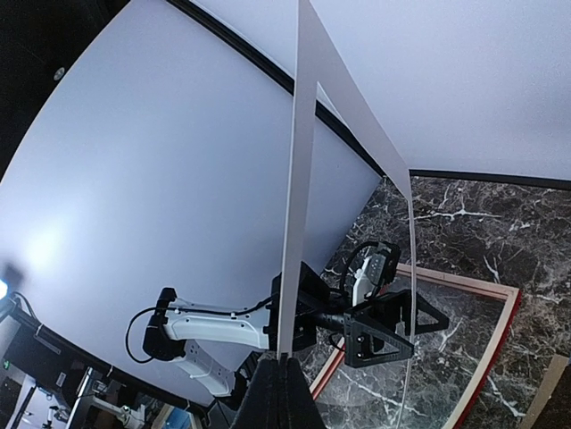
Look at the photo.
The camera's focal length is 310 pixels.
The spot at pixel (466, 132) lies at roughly 525 mm from the camera.
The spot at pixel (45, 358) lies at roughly 742 mm from the camera.
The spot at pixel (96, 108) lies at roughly 681 mm from the camera.
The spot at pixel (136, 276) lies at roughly 773 mm from the camera.
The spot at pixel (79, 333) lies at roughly 729 mm from the camera.
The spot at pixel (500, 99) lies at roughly 386 mm from the camera.
